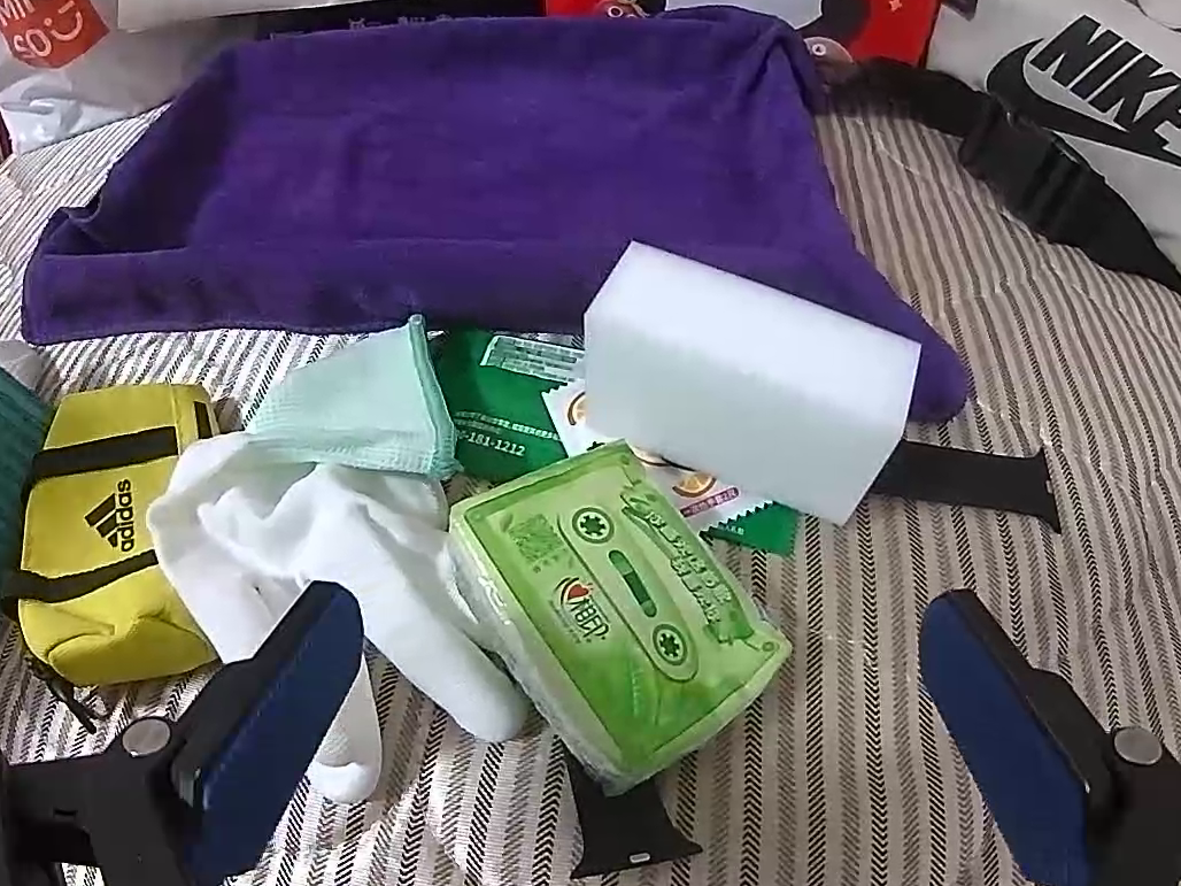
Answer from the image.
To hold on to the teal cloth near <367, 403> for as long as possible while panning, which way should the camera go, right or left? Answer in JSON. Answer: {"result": "left"}
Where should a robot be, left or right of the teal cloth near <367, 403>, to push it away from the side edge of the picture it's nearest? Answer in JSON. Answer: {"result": "left"}
